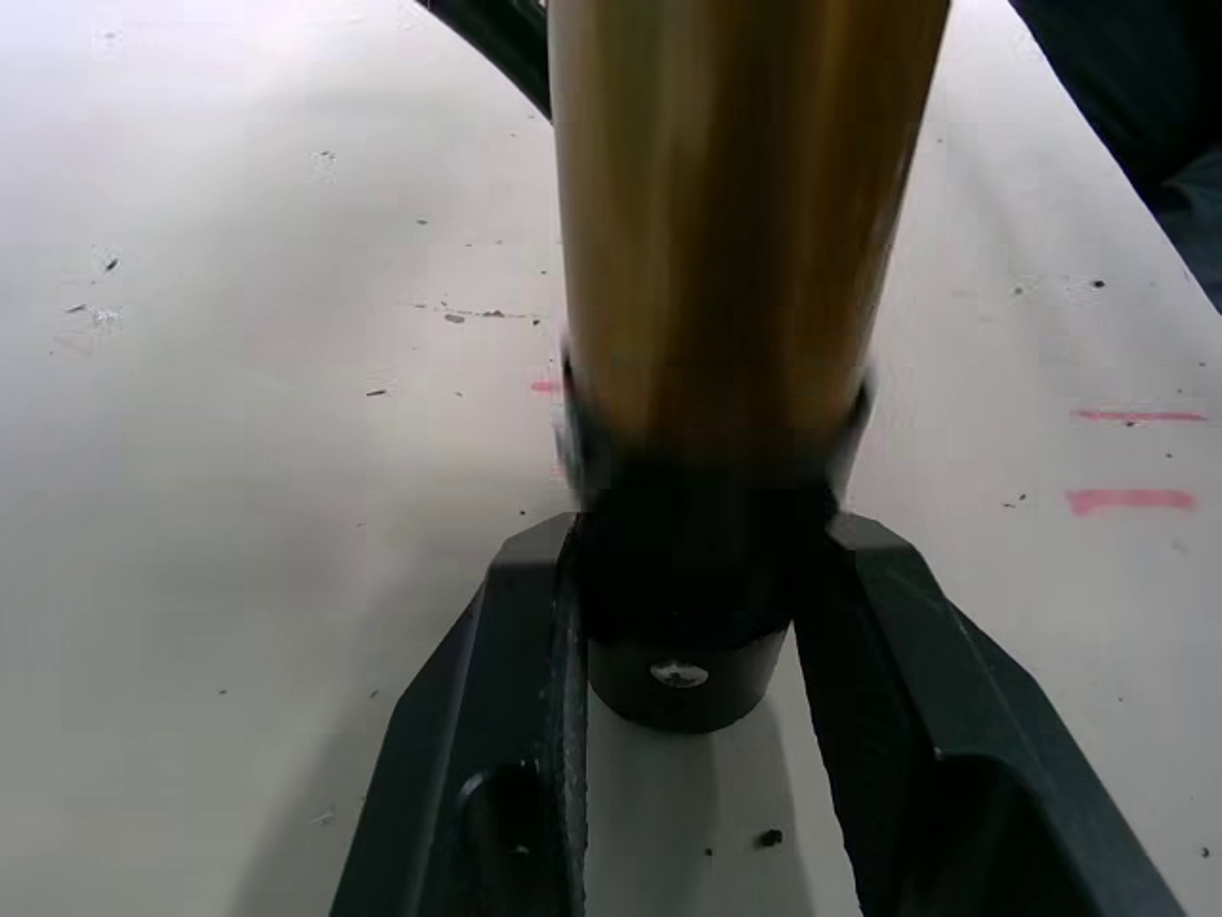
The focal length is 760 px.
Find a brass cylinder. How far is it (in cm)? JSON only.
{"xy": [690, 373], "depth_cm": 6.5}
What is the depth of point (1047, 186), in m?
0.199
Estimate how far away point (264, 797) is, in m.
0.092
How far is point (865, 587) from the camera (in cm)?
7.0
